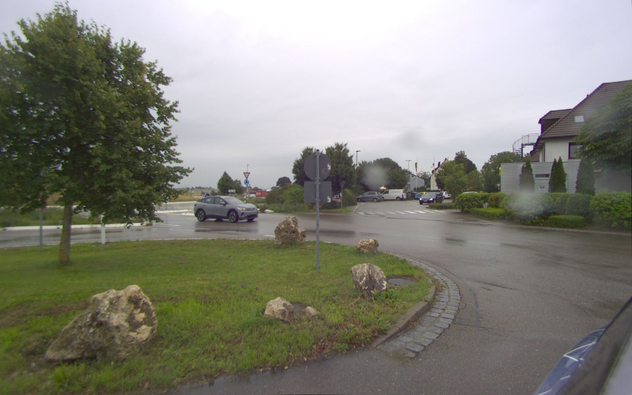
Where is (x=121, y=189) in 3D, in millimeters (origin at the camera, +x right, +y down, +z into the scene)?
(-4192, -100, 7201)

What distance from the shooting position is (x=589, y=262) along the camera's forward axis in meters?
7.59

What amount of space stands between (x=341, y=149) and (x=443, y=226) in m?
18.2

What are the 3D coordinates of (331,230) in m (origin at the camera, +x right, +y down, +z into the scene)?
(0.86, 1.58, 14.50)

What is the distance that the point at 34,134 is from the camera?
6.87 metres

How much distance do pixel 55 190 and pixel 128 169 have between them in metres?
1.39

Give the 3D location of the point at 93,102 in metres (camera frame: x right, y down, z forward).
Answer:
(-4.37, -1.75, 6.55)

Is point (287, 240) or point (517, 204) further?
point (517, 204)

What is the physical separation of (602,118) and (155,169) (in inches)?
901

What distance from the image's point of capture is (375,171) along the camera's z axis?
57.3 m

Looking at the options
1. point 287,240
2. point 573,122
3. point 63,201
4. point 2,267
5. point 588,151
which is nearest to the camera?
point 63,201

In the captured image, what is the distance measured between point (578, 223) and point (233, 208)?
59.7 feet

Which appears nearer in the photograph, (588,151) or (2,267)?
(2,267)

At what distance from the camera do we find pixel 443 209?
89.2ft

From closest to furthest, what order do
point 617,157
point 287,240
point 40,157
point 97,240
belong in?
1. point 40,157
2. point 287,240
3. point 97,240
4. point 617,157

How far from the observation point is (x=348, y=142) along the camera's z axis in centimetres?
3294

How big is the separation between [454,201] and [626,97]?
13449 mm

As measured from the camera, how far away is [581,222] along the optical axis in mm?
15786

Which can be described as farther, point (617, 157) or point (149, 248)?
point (617, 157)

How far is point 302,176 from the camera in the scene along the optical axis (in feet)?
121

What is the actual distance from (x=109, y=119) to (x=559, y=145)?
38183 millimetres

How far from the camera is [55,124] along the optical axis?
660cm

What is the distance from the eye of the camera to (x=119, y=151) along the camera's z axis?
23.1ft
